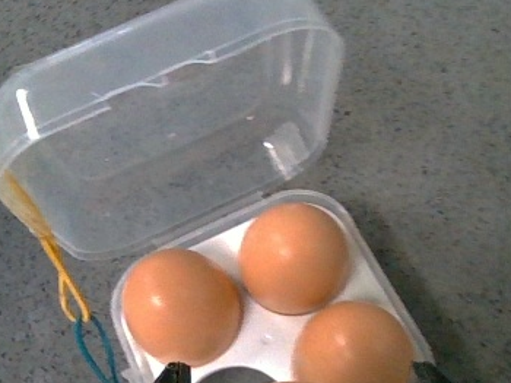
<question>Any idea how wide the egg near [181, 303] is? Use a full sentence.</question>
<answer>From the image, the width of the egg near [181, 303] is estimated at 4.5 cm.</answer>
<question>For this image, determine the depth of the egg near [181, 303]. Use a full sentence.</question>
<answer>Seen from the camera, the egg near [181, 303] lies at a depth of 20.1 cm.</answer>
